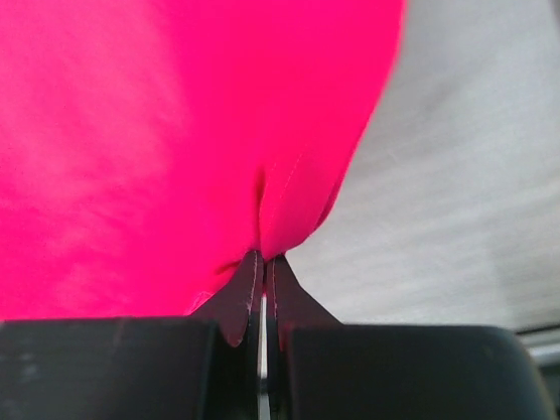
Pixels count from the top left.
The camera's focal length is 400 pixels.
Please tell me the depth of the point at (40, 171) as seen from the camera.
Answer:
9.9 inches
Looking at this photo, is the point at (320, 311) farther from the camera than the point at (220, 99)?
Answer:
no
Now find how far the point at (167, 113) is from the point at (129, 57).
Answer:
1.4 inches
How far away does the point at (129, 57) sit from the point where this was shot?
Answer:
8.6 inches
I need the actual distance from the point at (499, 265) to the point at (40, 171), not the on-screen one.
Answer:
11.3 inches
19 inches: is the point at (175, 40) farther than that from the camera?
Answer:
no
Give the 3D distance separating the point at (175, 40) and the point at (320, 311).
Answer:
7.0 inches
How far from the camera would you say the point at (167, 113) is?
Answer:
8.9 inches
